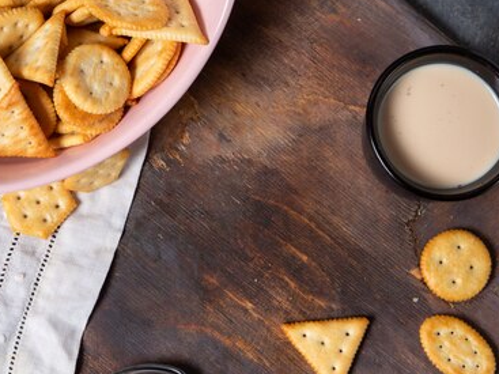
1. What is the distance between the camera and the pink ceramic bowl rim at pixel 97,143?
About 0.723 m
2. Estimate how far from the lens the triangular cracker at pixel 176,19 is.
About 0.727 m
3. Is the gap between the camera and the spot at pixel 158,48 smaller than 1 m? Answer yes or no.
Yes
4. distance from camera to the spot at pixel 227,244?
About 0.793 m
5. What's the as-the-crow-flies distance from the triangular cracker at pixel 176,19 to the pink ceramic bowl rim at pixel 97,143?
About 0.085 m
